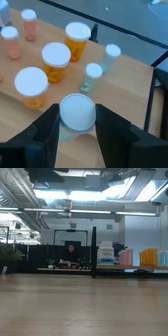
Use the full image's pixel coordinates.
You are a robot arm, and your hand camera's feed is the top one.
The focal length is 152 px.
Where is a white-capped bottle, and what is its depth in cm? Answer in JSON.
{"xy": [77, 112], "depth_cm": 9.9}
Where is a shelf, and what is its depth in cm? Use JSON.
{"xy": [16, 69], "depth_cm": 29.3}
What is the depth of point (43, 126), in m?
0.069
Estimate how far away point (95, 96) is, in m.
0.279
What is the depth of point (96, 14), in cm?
174.1
